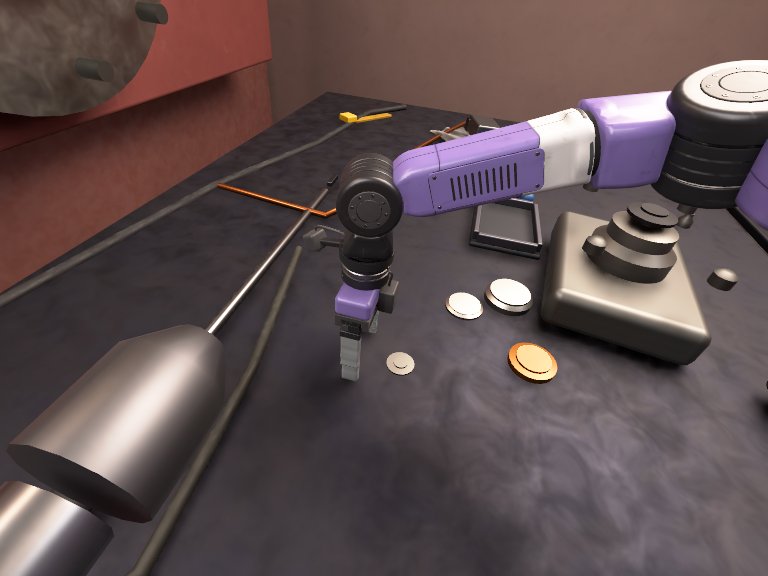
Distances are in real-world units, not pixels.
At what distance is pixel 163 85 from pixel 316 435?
171.8 centimetres

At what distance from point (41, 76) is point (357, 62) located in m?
2.207

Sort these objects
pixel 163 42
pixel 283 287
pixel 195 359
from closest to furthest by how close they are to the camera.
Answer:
pixel 195 359 < pixel 283 287 < pixel 163 42

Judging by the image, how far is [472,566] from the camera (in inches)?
15.83

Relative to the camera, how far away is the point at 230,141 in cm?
272.9

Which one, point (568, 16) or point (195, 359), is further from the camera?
point (568, 16)

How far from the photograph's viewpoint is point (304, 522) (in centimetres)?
42.0

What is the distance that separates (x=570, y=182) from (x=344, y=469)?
0.414m

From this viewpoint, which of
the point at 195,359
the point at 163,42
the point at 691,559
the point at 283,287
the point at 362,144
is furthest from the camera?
the point at 163,42

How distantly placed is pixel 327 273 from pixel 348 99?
4.135 ft

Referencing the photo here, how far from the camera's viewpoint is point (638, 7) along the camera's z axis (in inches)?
88.02

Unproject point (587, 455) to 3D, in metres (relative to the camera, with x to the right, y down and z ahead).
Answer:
(0.270, 0.222, 0.508)

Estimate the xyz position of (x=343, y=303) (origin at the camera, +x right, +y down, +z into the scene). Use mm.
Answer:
(-50, 19, 472)

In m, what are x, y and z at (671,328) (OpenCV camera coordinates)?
(0.455, 0.064, 0.606)

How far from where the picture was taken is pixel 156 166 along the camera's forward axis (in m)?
2.129

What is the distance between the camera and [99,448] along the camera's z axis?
159 mm

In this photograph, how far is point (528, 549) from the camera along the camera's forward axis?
0.418m

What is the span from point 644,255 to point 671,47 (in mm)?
2509

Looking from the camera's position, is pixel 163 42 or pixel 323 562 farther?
pixel 163 42

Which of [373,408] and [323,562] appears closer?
[323,562]

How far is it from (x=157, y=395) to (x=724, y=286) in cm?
71.4

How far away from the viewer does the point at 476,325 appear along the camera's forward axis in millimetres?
679

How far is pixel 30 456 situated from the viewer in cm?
16.4
